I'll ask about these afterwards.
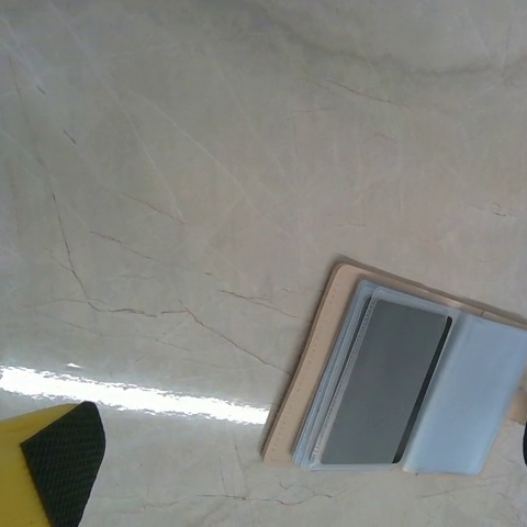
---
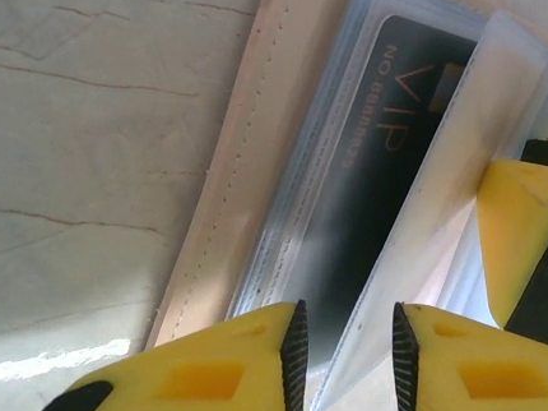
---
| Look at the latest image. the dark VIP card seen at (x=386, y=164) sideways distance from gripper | Right: 0.3 inches. |
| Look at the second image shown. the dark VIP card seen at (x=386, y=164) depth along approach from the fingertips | 1.1 inches. |
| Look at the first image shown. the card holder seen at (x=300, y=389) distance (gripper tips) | 4.5 inches. |
